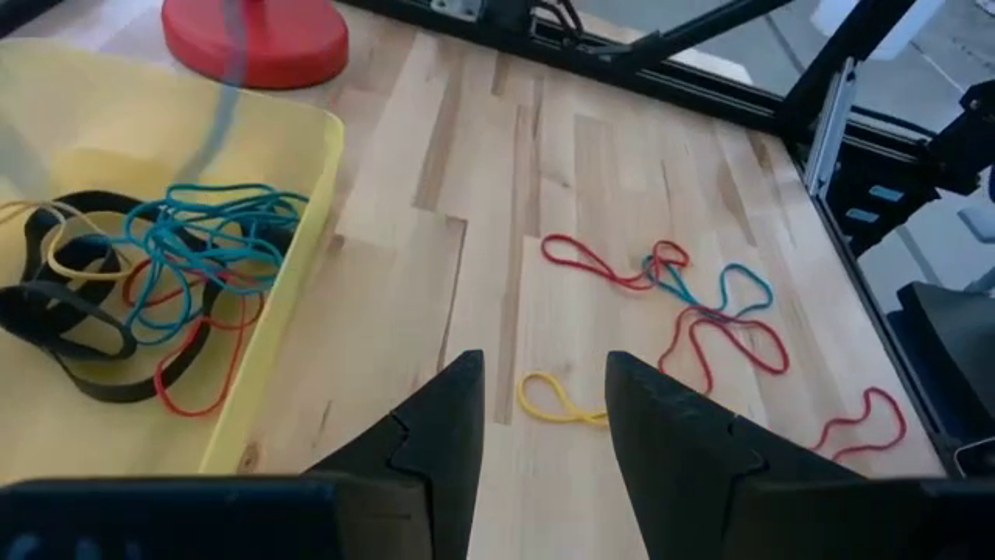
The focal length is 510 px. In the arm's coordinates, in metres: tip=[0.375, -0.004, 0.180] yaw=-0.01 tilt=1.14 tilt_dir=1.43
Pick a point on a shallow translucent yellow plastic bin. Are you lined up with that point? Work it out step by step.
Shallow translucent yellow plastic bin: pixel (104, 115)
Where the gripper would land, going straight down: below the picture
Gap right in the picture ≈ -0.236 m
Gap up in the picture ≈ 0.235 m
Picture right, in the arm's axes = (cos(yaw), sin(yaw)) = (cos(-0.01), sin(-0.01)) = (1.000, -0.010)
Picture up, in the arm's axes = (-sin(yaw), cos(yaw)) = (0.010, 1.000)
Move = gap right × picture right + gap up × picture up = -0.236 × (1.000, -0.010) + 0.235 × (0.010, 1.000) = (-0.234, 0.237) m
Goal = tip + move = (0.375, -0.004) + (-0.234, 0.237) = (0.141, 0.233) m
Distance to move = √((-0.234)² + 0.237²) = 0.333 m
Lined up (within 0.02 m)? 0.333 ≥ 0.02, so no
